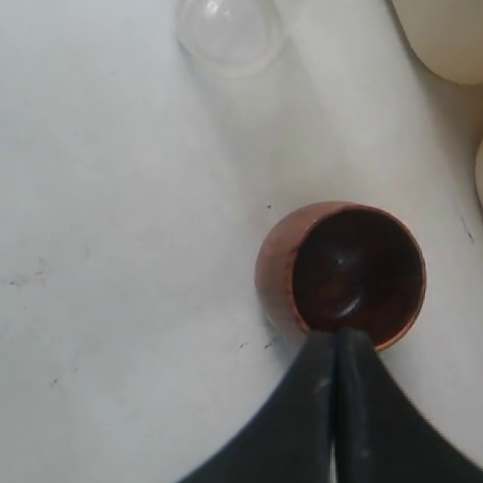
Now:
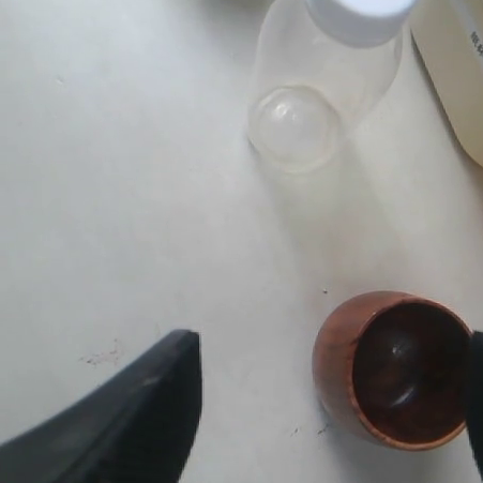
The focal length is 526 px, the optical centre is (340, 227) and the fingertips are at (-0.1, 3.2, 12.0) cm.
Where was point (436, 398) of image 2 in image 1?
[381, 307]
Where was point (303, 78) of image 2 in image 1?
out of view
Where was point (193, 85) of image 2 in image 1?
out of view
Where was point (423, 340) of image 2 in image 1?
[368, 248]
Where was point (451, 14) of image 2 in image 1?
out of view
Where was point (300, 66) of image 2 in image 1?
out of view
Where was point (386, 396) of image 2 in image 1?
[331, 308]
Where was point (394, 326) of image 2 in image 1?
[339, 235]
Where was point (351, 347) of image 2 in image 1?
[290, 256]
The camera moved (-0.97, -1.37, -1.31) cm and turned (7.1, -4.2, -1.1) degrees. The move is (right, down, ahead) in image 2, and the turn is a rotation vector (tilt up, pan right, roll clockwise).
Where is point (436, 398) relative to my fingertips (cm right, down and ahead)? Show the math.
Same point in image 1: (381, 307)
Lens distortion: small
Corrected for the turn = (381, 307) rotated by (-7.1, 4.2, 1.1) degrees = (420, 378)
Disparity in y = 378 - 398 = -20 px
Pixels from centre = 378 - 227 = 151 px
Depth = (focal length * move down - pixels from centre * move ahead) / disparity = (526 * (-1.37) - 151 * (-1.31)) / (-20) = (-720.62 - (-197.81)) / (-20) = -522.81 / (-20) = 26.1 cm
Right of the camera = (x - centre x) * depth / focal length = (436 - 340) * 26.1 / 526 = 4.8 cm
Down from the camera = (y - centre y) * depth / focal length = (398 - 227) * 26.1 / 526 = 8.5 cm
Offset = (right, down, depth) - fingertips = (4.8, 8.5, 26.1) - (-0.1, 3.2, 12.0) = (4.9, 5.3, 14.1) cm
Would the fingertips close on that exact spot? no
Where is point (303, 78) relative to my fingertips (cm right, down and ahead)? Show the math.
Same point in image 1: out of view, so can't triangulate
Estimated depth ~ 21.6 cm
Right of the camera = (x - centre x) * depth / focal length = (303 - 340) * 21.6 / 526 = -1.5 cm
Down from the camera = (y - centre y) * depth / focal length = (78 - 227) * 21.6 / 526 = -6.1 cm
Offset = (right, down, depth) - fingertips = (-1.5, -6.1, 21.6) - (-0.1, 3.2, 12.0) = (-1.4, -9.3, 9.6) cm
Would the fingertips close on that exact spot? no
